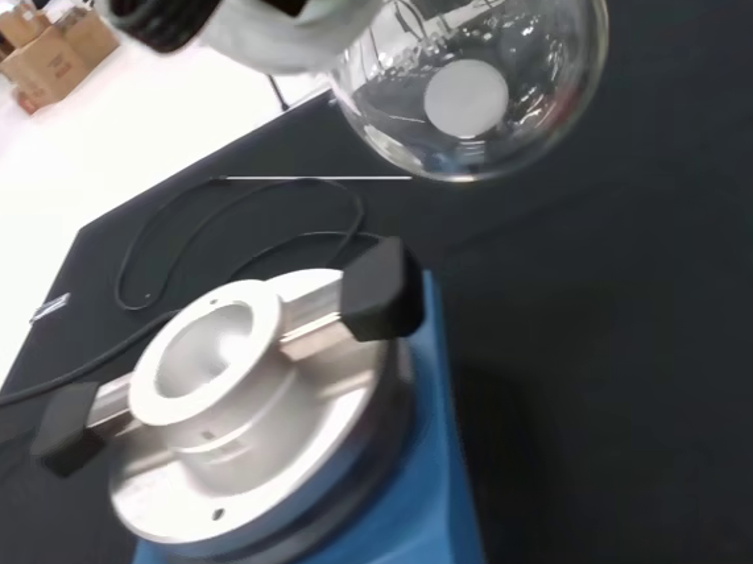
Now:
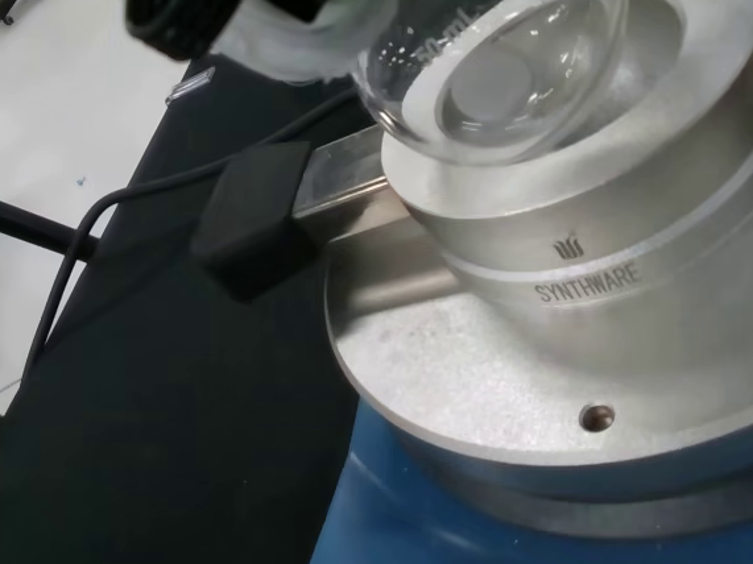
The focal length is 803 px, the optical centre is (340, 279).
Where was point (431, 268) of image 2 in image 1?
[162, 448]
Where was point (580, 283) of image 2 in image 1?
[218, 451]
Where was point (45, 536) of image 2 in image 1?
out of view
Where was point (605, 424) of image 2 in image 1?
[220, 517]
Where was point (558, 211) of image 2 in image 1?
[197, 418]
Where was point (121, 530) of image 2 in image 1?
out of view
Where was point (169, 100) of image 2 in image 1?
[33, 321]
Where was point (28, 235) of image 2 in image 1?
out of view
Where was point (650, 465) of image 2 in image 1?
[239, 532]
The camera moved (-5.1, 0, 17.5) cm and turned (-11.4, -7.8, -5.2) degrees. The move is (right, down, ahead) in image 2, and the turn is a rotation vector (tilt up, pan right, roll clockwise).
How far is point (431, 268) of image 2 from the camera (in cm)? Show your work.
Match in image 1: (162, 448)
Lens distortion: small
With the camera's turn undone = (162, 448) rotated by (11.4, 7.8, 5.2) degrees = (270, 273)
Parallax in x = 270 - 431 = -161 px
Pixels from centre = 270 - 340 = -70 px
Depth = (focal length * move right - pixels from centre * move ahead) / parallax = (803 * (-5.1) - (-70) * 17.5) / (-161) = (-4095.3 - (-1225)) / (-161) = -2870.3 / (-161) = 17.8 cm
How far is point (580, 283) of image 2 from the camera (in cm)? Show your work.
Match in image 1: (218, 451)
Lens distortion: small
With the camera's turn undone = (218, 451) rotated by (11.4, 7.8, 5.2) degrees = (322, 281)
Parallax in x = 322 - 580 = -258 px
Pixels from centre = 322 - 340 = -18 px
Depth = (focal length * move right - pixels from centre * move ahead) / parallax = (803 * (-5.1) - (-18) * 17.5) / (-258) = (-4095.3 - (-315)) / (-258) = -3780.3 / (-258) = 14.7 cm
